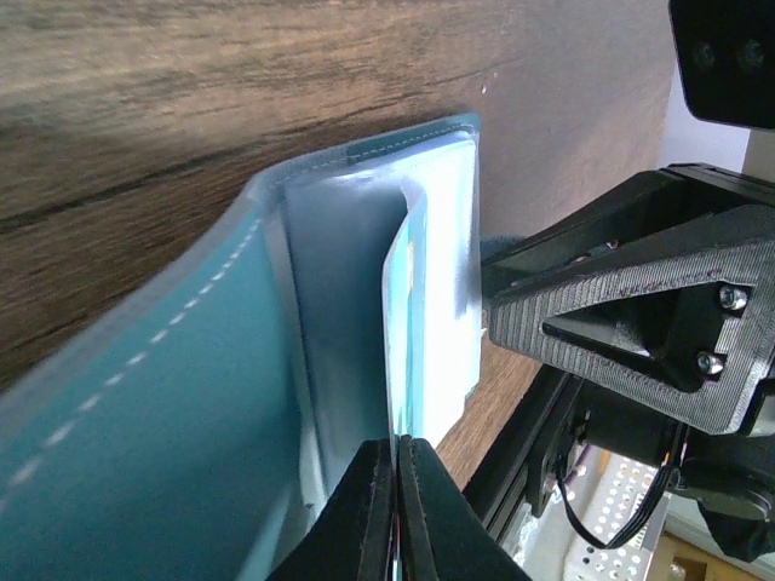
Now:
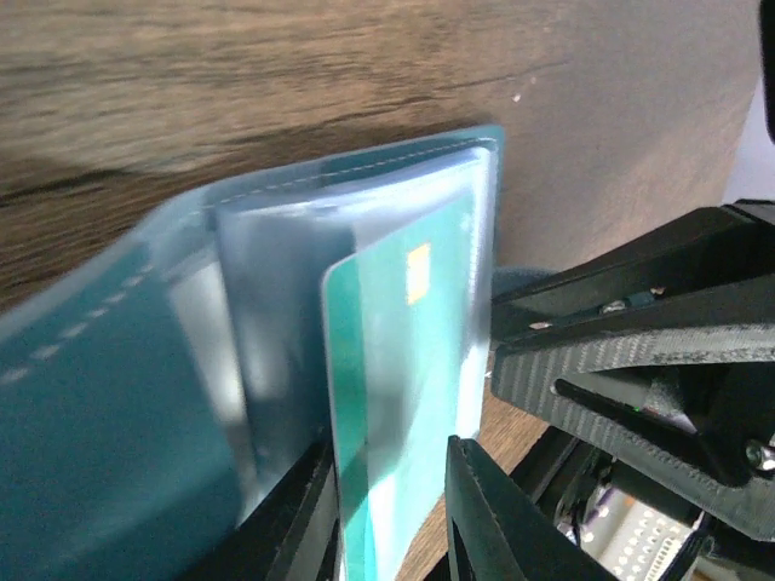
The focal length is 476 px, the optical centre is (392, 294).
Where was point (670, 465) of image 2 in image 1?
[641, 382]
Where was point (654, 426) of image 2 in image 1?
[624, 355]
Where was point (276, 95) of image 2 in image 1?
[314, 94]
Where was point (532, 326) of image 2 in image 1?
[513, 284]
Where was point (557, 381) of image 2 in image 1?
[543, 324]
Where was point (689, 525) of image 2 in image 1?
[658, 466]
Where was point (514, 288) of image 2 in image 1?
[495, 253]
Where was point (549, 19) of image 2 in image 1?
[503, 23]
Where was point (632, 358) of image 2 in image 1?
[603, 295]
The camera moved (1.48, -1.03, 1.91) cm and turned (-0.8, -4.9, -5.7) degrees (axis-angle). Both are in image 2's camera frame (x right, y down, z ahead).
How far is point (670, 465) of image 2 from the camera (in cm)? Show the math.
Match in image 1: (641, 382)
Lens distortion: small
Without the rotation = (641, 382) rotated by (0.8, 4.9, 5.7) degrees = (684, 407)
Shift in y = 407 − 465 = -58 px
Pixels from centre = 407 − 294 = 113 px
Depth = (focal length × move down − pixels from centre × move ahead) / shift = (476 × (-1.03) − 113 × 1.91) / (-58) = (-490.28 − 215.83) / (-58) = -706.11 / (-58) = 12.2 cm
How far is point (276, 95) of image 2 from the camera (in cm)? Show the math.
Match in image 1: (314, 94)
Lens distortion: small
Without the rotation = (314, 94) rotated by (0.8, 4.9, 5.7) degrees = (375, 83)
Shift in x = 375 − 276 = 99 px
Pixels from centre = 375 − 392 = -17 px
Depth = (focal length × move right − pixels from centre × move ahead) / shift = (476 × 1.48 − (-17) × 1.91) / 99 = (704.48 − (-32.47)) / 99 = 736.95 / 99 = 7.4 cm
